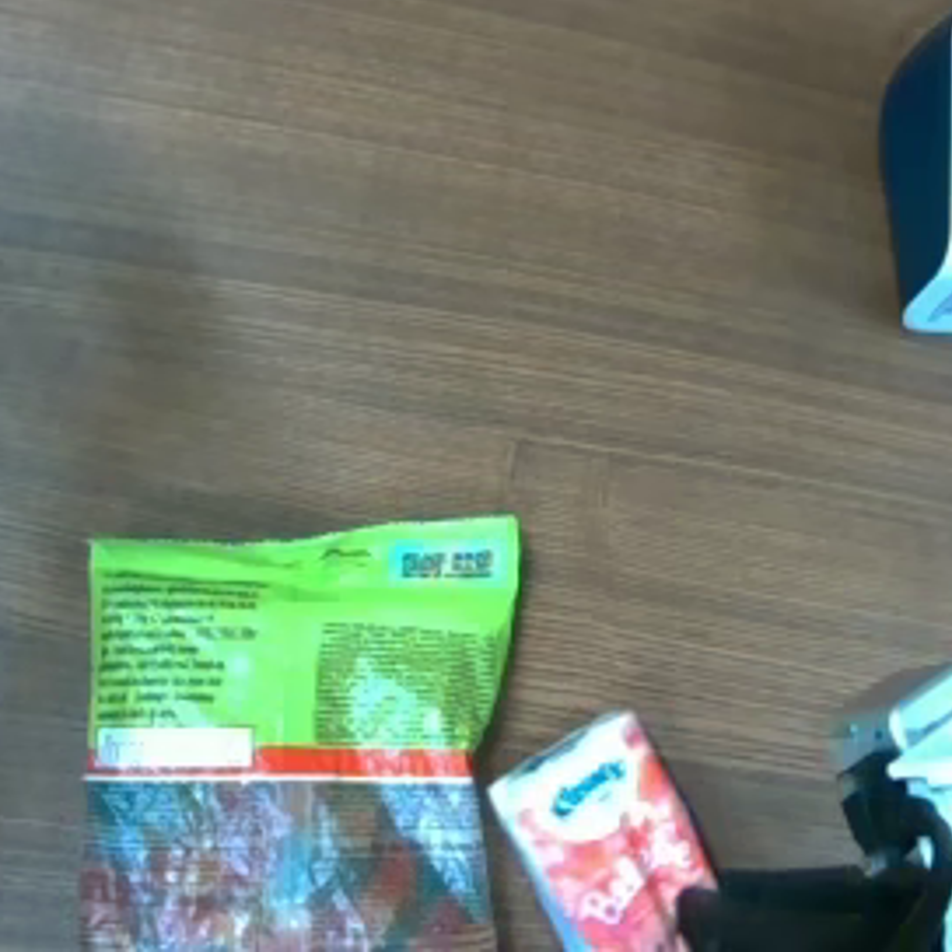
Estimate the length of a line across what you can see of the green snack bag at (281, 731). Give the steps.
Real span ≈ 12.0 cm
Edge pixels: (92, 731), (481, 731)
Span in the image = 481 - 92 = 389 px
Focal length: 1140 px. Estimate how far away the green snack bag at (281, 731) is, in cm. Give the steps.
Distance from the camera = focal length * real span / span in the image = 1140 * 12.0 / 389 = 35.2 cm
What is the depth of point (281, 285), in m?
0.43
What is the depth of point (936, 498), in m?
0.45
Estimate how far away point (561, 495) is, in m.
0.42
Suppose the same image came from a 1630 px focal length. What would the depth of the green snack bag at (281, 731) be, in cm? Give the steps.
Distance from the camera = focal length * real span / span in the image = 1630 * 12.0 / 389 = 50.3 cm
